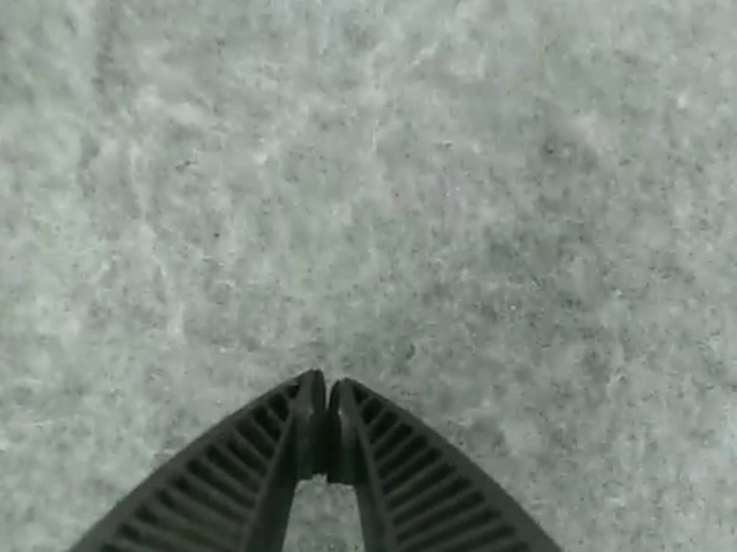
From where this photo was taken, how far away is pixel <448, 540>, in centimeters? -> I'd say 8.8 centimeters.
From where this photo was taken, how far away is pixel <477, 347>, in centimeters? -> I'd say 15.4 centimeters.
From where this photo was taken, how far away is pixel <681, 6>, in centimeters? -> I'd say 17.9 centimeters.
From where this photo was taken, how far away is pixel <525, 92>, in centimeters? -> I'd say 16.5 centimeters.
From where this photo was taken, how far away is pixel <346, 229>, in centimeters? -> I'd say 15.0 centimeters.
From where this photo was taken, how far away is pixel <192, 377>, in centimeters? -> I'd say 13.9 centimeters.
